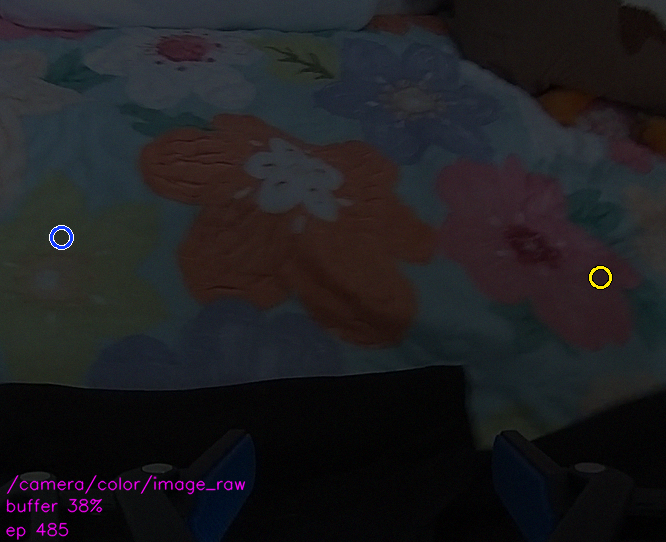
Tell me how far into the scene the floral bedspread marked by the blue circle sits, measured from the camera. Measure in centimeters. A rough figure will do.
27 centimetres
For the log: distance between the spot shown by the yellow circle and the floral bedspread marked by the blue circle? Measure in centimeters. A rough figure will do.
33 centimetres
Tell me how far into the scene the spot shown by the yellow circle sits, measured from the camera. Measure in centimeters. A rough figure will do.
34 centimetres
